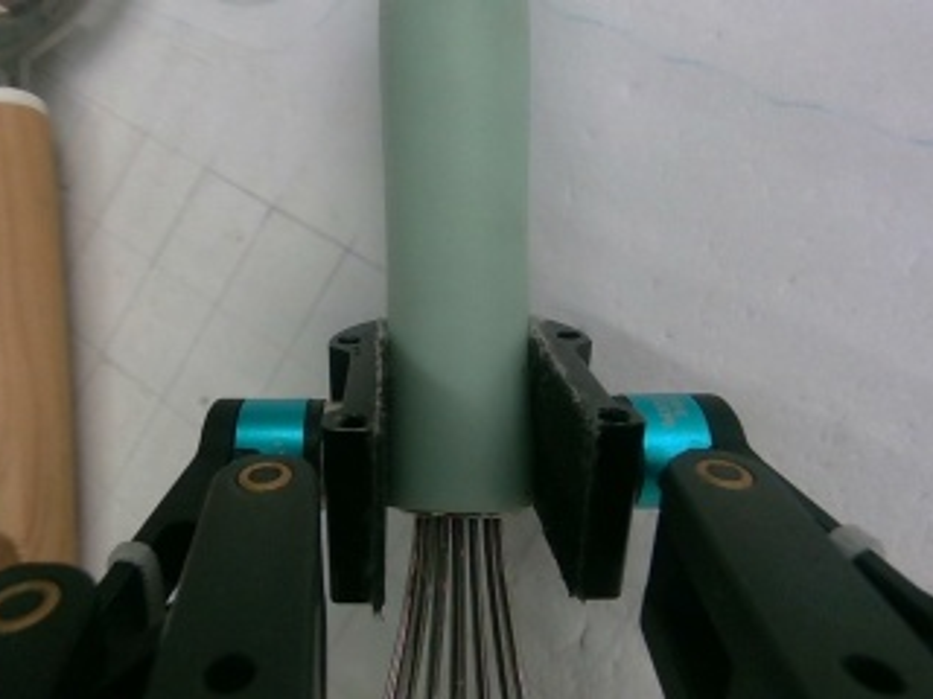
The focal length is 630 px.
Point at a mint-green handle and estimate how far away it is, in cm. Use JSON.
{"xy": [453, 42], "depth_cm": 8.9}
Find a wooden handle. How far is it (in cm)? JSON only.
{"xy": [7, 219], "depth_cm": 12.9}
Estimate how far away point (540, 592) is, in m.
0.106
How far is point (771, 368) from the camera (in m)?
0.099
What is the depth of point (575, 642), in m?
0.104
